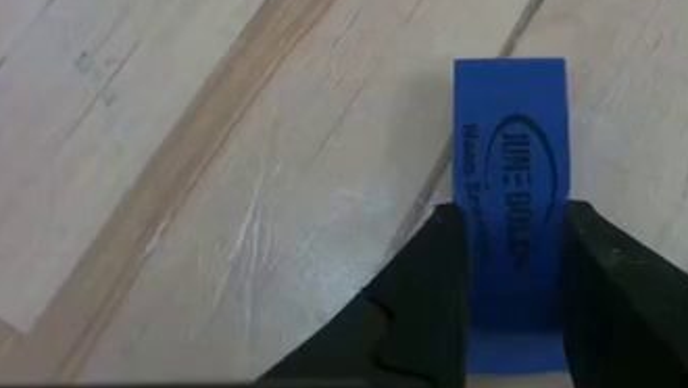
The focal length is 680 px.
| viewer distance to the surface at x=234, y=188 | 119 mm |
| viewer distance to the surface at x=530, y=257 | 103 mm |
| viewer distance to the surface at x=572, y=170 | 110 mm |
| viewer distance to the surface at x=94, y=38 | 128 mm |
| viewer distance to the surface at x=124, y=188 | 121 mm |
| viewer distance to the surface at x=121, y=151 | 123 mm |
